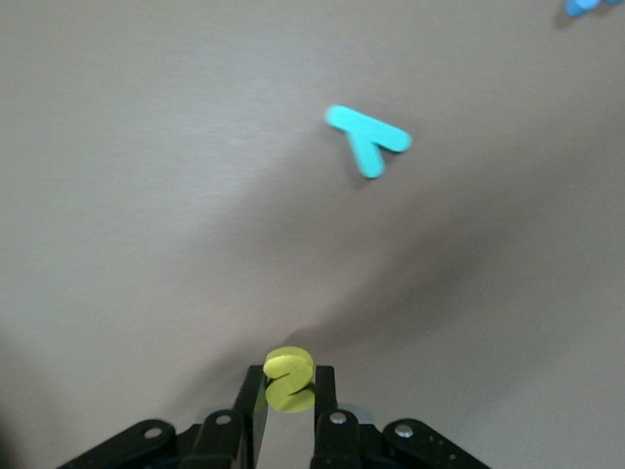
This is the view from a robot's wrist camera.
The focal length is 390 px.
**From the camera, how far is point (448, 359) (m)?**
0.177 meters.

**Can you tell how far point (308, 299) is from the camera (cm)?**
17.3 centimeters.

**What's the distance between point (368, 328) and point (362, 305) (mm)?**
11 millimeters.

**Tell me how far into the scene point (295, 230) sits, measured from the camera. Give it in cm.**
16.9 centimeters.

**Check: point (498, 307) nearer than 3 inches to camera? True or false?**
False.

